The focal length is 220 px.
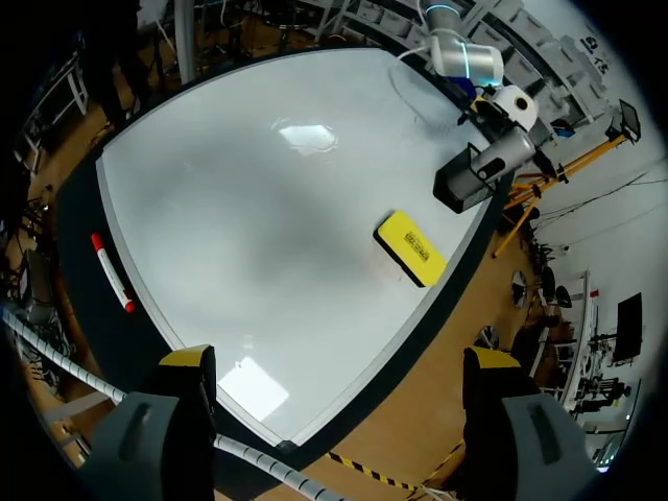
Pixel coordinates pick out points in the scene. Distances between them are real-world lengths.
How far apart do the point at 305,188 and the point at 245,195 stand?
8.0 cm

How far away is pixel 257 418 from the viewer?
0.196m

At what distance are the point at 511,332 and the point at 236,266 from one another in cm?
218.9

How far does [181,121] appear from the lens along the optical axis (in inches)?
9.79

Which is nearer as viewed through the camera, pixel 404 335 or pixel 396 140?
pixel 404 335

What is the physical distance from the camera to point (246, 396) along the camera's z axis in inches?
7.91

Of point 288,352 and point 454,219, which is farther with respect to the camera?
point 454,219

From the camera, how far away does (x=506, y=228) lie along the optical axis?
173.7 centimetres

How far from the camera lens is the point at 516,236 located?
5.831 feet

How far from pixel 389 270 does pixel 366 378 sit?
14.7cm

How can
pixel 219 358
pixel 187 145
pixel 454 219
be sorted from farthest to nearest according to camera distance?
pixel 454 219 > pixel 187 145 > pixel 219 358

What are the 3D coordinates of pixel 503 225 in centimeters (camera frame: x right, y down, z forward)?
(162.3, -29.1, 172.4)

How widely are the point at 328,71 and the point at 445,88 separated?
0.471 metres

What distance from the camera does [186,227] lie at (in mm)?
224

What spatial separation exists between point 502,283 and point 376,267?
1857 mm

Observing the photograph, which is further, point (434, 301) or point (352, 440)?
point (352, 440)

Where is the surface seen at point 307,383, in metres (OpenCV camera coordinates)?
(-0.038, 0.151, 0.227)

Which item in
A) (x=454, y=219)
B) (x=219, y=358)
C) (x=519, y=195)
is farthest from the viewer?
(x=519, y=195)

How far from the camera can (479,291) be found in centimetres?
140.2

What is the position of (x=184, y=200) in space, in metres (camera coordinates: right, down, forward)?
(-0.203, -0.071, 0.230)

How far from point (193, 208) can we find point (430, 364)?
1.378m

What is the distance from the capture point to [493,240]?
160.2 cm

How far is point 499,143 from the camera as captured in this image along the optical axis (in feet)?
0.759
